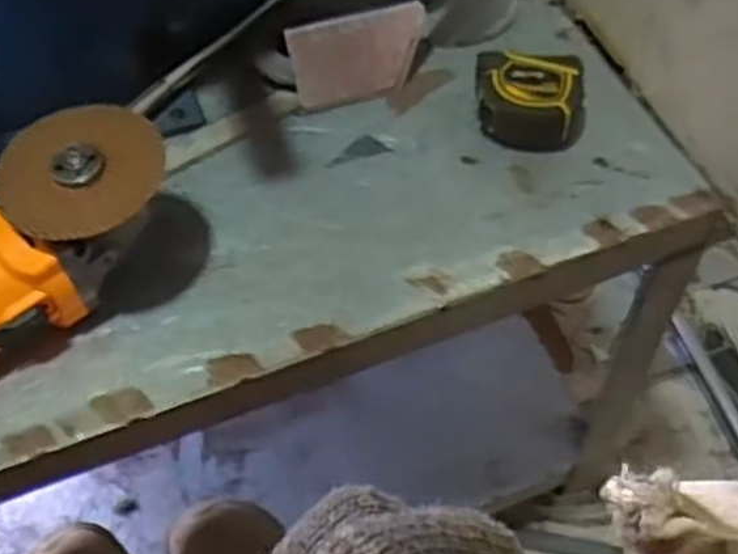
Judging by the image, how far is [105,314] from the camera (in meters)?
0.57

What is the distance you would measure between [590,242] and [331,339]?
0.592 ft

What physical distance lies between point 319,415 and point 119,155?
0.53m

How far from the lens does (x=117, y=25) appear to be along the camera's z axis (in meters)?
0.63

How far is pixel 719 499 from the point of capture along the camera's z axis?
0.23 metres

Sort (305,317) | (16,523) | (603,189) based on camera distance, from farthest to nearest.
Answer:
1. (16,523)
2. (603,189)
3. (305,317)

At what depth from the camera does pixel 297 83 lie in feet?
2.13

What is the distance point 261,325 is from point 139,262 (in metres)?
0.10

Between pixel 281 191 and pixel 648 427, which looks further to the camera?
pixel 648 427

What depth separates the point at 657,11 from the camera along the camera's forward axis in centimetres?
126.4

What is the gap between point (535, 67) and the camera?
0.63 m

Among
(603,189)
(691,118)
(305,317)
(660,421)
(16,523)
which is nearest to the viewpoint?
(305,317)

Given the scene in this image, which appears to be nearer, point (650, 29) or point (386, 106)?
point (386, 106)

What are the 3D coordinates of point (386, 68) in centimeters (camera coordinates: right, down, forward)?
(1.3, -15.2, 66.3)

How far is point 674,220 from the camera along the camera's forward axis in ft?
1.95

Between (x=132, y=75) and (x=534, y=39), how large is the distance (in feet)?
0.99

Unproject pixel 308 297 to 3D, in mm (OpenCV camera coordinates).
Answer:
(-38, 13, 566)

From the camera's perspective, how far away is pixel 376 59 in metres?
0.66

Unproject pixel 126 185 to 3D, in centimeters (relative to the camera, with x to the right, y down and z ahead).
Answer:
(-13.7, -5.2, 51.3)

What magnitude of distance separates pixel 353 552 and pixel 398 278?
0.37 m

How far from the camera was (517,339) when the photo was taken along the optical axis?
1032mm

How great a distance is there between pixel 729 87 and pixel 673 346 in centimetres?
34.8

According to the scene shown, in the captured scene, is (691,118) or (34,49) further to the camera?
(691,118)
